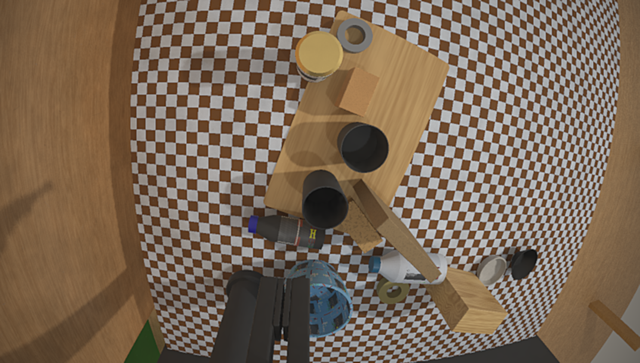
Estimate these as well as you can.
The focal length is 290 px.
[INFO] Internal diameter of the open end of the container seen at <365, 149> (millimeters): 68
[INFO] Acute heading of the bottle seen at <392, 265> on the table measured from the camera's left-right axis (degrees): 11
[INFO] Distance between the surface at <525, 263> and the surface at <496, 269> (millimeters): 91
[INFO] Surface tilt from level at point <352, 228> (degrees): 0
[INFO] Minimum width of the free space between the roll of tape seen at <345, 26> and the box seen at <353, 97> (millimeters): 27
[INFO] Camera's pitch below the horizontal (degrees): 73
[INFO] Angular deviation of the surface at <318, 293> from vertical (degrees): 90
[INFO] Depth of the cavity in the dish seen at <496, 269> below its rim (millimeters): 15
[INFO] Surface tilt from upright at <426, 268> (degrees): 90
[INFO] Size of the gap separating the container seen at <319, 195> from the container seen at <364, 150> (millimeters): 29
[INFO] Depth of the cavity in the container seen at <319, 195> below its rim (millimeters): 92
